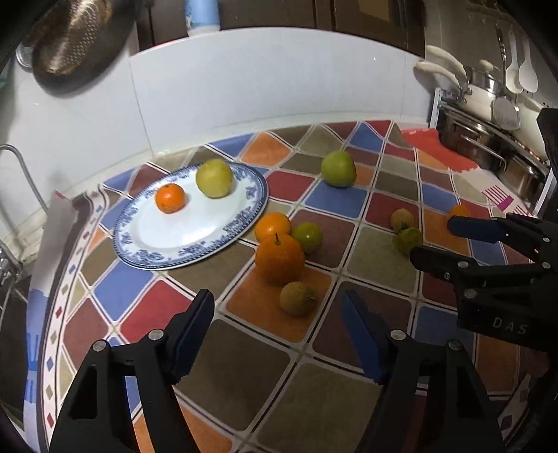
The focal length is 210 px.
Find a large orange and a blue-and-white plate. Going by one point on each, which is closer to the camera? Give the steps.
Large orange: at (279, 255), depth ≈ 16.1 cm
Blue-and-white plate: at (150, 238), depth ≈ 22.7 cm
Comparison: 16.1 < 22.7
Closer to the camera: large orange
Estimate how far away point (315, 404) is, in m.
0.106
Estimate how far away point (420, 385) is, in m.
0.100
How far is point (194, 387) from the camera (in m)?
0.117
